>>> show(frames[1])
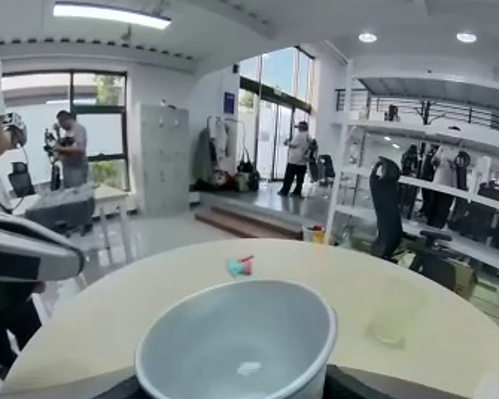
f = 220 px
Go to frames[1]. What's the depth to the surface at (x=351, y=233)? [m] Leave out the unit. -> 2.18
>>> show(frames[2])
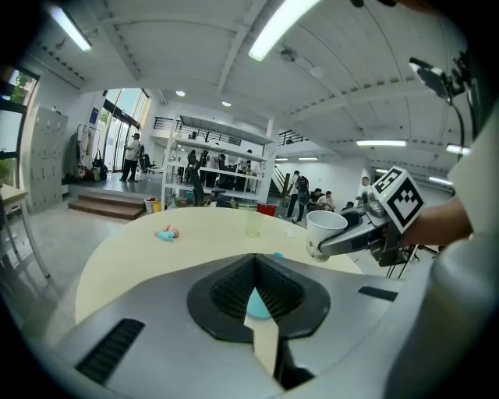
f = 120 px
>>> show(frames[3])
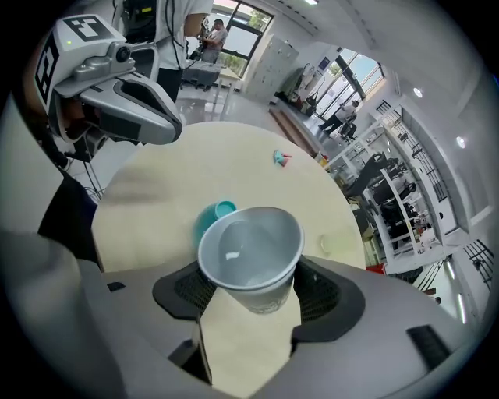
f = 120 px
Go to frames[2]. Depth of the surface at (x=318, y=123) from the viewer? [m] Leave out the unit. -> 2.64
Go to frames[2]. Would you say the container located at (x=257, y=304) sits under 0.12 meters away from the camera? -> No
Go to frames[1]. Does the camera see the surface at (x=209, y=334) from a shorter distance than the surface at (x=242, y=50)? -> Yes
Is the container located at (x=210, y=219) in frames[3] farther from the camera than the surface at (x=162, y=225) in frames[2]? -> No
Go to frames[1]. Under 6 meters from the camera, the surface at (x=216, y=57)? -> Yes
